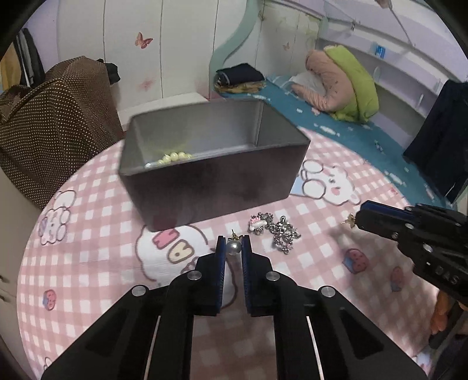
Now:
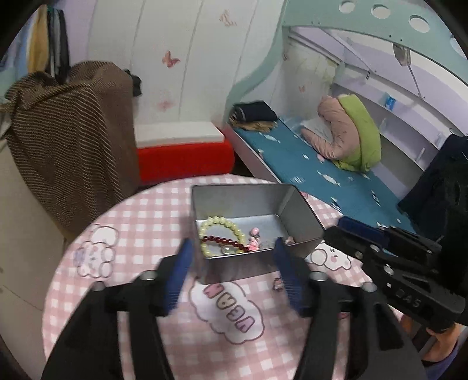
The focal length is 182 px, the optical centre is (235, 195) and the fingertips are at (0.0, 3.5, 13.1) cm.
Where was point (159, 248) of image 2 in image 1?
[110, 199]
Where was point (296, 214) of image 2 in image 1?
[270, 130]
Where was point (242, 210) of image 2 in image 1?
[207, 141]
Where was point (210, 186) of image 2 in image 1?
[153, 112]
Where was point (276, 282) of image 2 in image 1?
[252, 221]
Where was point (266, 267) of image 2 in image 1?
[238, 203]
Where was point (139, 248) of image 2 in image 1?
[91, 203]
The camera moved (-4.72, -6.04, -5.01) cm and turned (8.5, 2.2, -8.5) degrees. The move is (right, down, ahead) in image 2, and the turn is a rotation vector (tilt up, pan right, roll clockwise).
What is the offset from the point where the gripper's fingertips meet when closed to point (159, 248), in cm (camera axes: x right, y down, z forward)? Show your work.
In image 1: (110, 199)
Lens distortion: too large to triangulate
Depth by eye ≈ 20.9 cm
Right of the camera ≈ -9.6 cm
Down from the camera ≈ 6.7 cm
Offset = (right, down, depth) - fingertips = (-9.6, 6.7, 20.9) - (0.0, 3.5, 13.1) = (-9.6, 3.2, 7.8) cm
If I closed now, would that point be between the fingertips? no
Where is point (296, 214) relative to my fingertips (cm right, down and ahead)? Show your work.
In image 1: (270, 130)
Lens distortion: small
With the camera's turn undone = (270, 130) rotated by (-8.5, -2.2, 8.5) degrees = (268, 164)
Shift in y = 164 - 214 = -50 px
Pixels from centre = 164 - 195 = -31 px
Depth = (focal length * move down - pixels from centre * move ahead) / shift = (182 * (-6.04) - (-31) * (-5.01)) / (-50) = (-1099.28 - 155.31) / (-50) = -1254.59 / (-50) = 25.1 cm
Right of the camera ≈ 8.8 cm
Down from the camera ≈ 2.7 cm
Offset = (right, down, depth) - fingertips = (8.8, 2.7, 25.1) - (0.0, 3.5, 13.1) = (8.8, -0.8, 12.0) cm
If I closed now, would that point be between the fingertips? no
